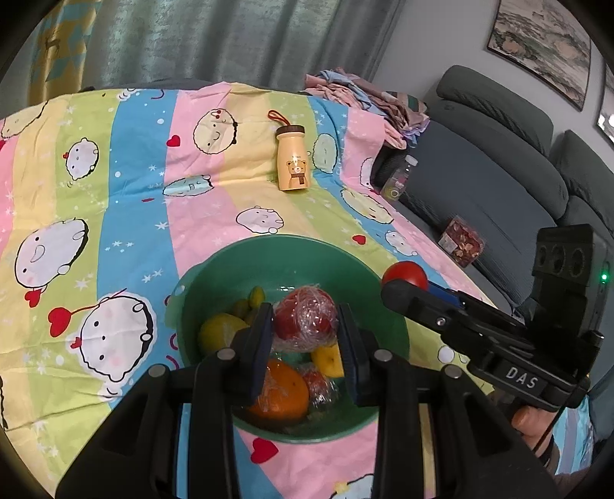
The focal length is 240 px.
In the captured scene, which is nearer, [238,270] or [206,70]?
[238,270]

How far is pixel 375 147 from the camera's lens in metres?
0.634

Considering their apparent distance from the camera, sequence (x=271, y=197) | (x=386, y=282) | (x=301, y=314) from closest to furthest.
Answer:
(x=301, y=314) < (x=386, y=282) < (x=271, y=197)

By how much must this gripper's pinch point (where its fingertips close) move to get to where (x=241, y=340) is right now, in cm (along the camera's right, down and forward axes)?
(-2.7, 0.2, -4.1)

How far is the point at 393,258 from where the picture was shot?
434mm

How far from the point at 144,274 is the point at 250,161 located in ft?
1.069

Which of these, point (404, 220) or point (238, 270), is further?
point (404, 220)

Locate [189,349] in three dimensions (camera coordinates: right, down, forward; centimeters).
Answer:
(-8.9, 7.4, 15.0)

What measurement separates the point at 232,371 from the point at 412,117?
0.822m

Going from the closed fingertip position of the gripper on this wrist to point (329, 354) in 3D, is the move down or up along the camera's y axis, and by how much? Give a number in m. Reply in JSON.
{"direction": "down", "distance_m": 0.060}

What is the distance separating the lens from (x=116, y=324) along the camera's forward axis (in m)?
0.186

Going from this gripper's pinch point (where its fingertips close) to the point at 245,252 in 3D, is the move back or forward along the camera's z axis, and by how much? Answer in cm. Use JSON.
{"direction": "forward", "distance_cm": 11.0}

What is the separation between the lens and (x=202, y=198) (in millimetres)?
395

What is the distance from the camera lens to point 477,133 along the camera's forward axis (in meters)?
0.636

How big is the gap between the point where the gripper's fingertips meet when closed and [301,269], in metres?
0.153

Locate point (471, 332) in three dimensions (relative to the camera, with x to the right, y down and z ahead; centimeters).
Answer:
(8.1, 4.0, 9.1)

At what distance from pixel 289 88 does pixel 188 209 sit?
87.2cm

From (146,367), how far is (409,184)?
0.779 m

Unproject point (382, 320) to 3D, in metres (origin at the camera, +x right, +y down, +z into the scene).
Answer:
(0.080, 0.076, 0.239)

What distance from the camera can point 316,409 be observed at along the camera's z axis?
0.583 feet

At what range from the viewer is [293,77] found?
2.823 ft

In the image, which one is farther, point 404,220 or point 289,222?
point 404,220

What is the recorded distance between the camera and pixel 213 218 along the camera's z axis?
1.163 feet

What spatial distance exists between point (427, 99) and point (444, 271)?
0.977m

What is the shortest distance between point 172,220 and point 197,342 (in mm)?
230

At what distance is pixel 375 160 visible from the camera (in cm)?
74.4

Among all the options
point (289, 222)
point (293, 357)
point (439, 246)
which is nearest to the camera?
point (293, 357)
